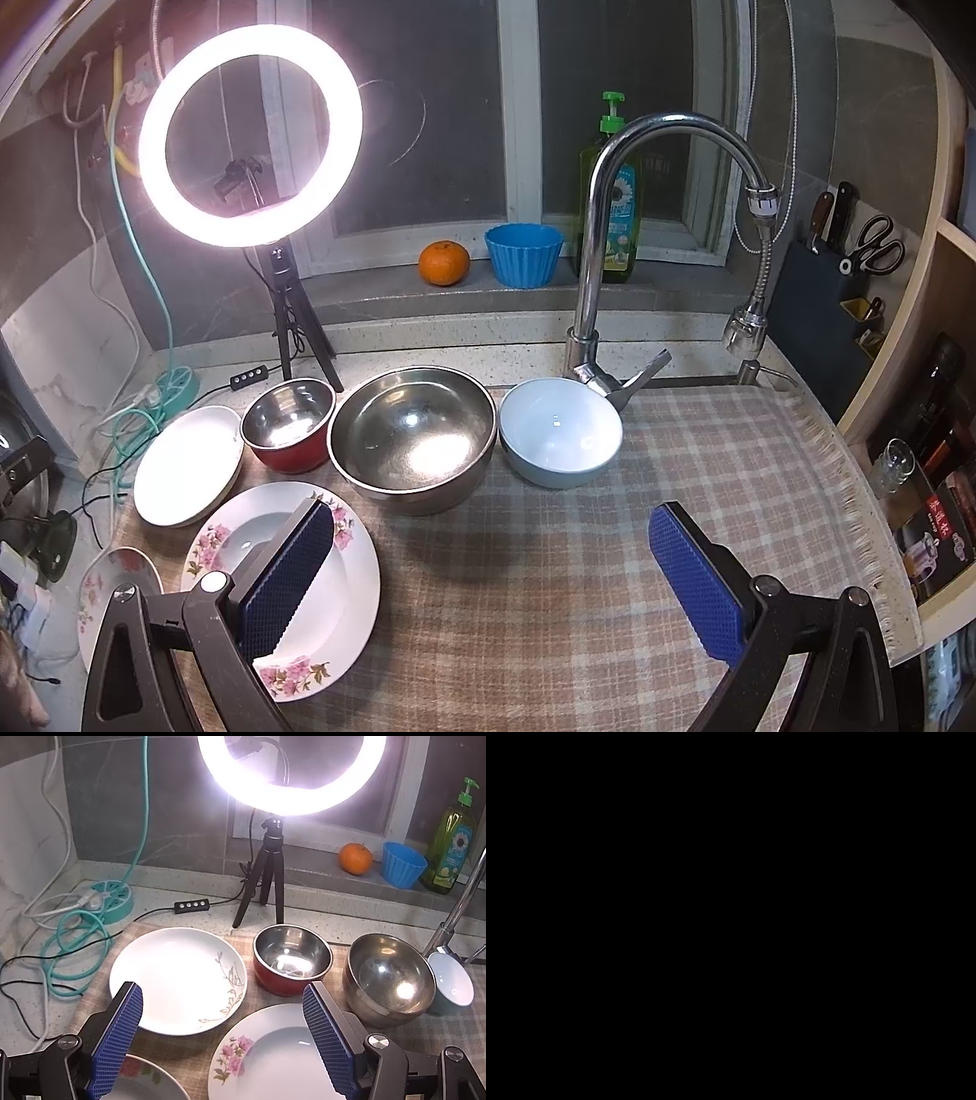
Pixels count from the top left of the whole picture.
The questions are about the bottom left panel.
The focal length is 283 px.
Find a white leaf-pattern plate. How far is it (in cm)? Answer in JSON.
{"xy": [178, 980], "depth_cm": 38.4}
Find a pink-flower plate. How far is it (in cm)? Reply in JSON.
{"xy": [279, 1088], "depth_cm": 26.6}
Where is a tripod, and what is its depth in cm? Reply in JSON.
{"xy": [273, 848], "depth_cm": 43.9}
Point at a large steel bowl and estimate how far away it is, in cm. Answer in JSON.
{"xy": [389, 978], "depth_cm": 35.9}
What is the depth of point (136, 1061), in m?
0.255
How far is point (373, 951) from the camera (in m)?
0.375
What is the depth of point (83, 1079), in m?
0.064
